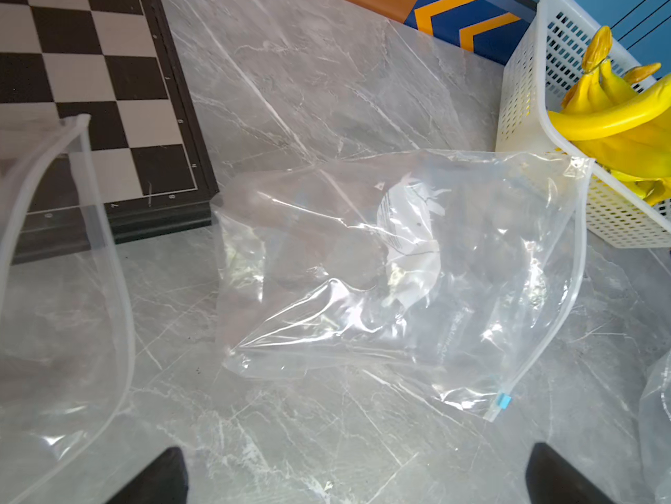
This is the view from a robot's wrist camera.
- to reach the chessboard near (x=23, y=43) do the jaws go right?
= No.
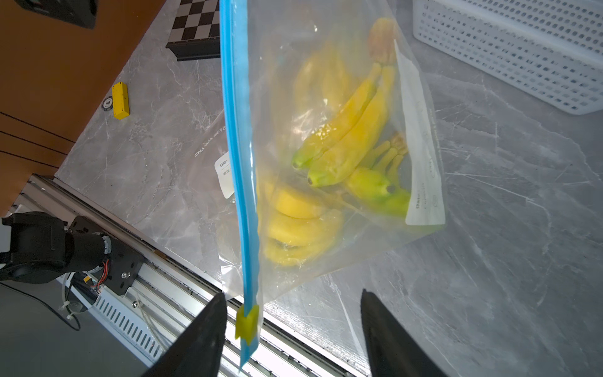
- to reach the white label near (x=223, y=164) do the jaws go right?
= No.
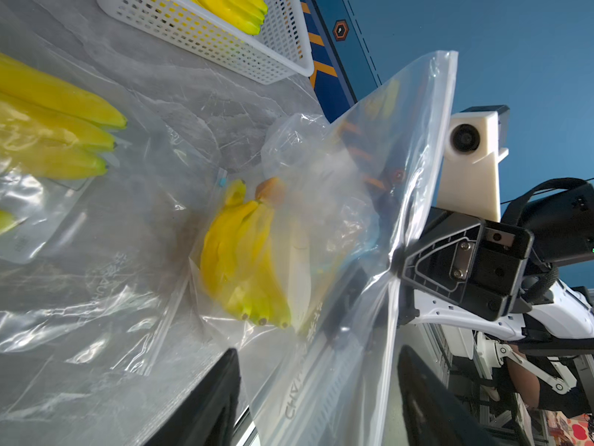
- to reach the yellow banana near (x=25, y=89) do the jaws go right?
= No.
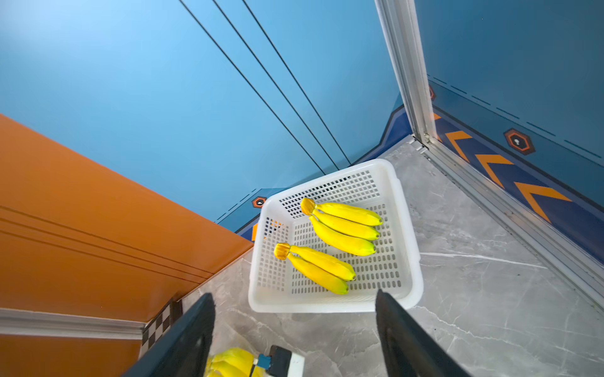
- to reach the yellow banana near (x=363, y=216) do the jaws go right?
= Yes.
